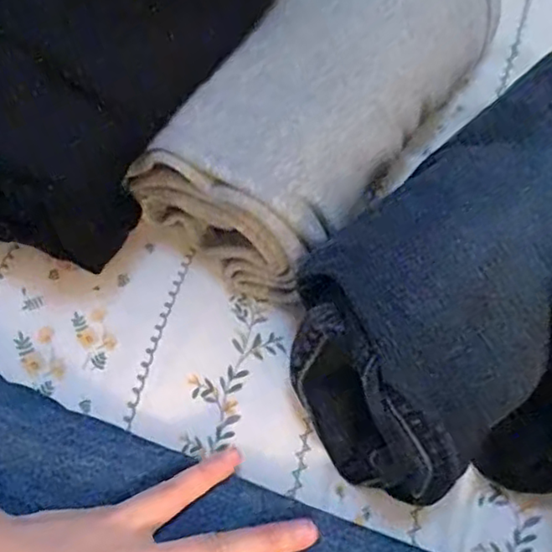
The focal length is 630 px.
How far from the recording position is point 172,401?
1.057ft

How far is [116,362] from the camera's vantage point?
328mm

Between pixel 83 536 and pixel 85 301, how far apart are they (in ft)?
0.444

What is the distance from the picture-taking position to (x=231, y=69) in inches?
13.72

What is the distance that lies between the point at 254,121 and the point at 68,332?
5.85 inches

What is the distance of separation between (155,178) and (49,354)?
0.368 feet

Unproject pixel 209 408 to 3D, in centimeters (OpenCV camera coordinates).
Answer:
(-3.6, 7.1, 32.3)

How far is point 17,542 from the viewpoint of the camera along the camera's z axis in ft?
0.804

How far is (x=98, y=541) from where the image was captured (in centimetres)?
25.9

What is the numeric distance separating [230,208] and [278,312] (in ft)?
0.235

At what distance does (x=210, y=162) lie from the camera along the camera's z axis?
30.9 cm

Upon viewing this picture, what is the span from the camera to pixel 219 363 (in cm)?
33.6

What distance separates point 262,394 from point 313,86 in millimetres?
162

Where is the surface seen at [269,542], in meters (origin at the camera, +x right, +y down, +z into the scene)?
(-0.004, 0.121, 0.275)

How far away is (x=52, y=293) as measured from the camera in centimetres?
34.6

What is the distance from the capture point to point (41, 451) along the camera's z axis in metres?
0.285

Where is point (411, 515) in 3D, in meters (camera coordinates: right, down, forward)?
(0.064, 0.118, 0.308)
